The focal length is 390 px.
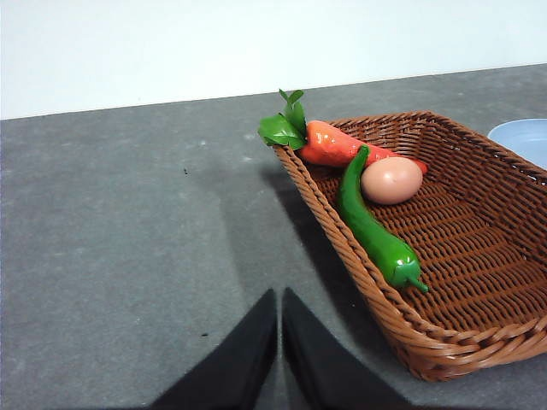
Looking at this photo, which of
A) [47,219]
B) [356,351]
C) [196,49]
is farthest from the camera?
[196,49]

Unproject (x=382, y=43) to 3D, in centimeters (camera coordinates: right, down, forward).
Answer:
(20.0, -31.5, 76.0)

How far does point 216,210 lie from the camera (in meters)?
0.404

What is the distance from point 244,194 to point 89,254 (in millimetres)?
164

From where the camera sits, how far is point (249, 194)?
0.431 meters

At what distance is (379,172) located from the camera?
1.176ft

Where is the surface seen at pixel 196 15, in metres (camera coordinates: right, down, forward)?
(-0.139, -0.316, 0.649)

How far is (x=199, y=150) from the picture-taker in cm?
53.4

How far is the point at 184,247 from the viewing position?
1.160 ft

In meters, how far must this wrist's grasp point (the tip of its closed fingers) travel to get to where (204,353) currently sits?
0.160

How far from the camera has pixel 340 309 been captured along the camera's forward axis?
0.286 metres

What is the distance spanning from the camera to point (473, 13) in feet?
2.536

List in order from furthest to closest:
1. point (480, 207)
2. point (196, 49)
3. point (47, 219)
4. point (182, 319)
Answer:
1. point (196, 49)
2. point (47, 219)
3. point (480, 207)
4. point (182, 319)

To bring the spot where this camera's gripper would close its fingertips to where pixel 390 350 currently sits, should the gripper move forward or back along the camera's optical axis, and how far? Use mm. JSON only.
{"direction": "forward", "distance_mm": 131}

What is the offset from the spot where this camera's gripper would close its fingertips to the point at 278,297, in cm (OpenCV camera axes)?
(-0.2, 4.1, 17.5)

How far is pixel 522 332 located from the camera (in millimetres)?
181

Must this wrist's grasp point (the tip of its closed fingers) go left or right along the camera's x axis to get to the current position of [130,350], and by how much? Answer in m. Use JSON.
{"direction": "left", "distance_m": 0.101}

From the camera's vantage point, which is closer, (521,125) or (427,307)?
(427,307)

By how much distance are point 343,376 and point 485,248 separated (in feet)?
0.958

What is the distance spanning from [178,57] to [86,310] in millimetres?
511

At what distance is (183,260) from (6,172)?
314 millimetres

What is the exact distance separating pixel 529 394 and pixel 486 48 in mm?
797

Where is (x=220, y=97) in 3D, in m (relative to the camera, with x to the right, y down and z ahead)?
(-0.111, -0.204, 0.733)

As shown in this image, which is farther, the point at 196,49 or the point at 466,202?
the point at 196,49

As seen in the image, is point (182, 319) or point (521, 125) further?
point (521, 125)

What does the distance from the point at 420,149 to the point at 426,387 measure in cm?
27.9

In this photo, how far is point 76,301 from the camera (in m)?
0.302
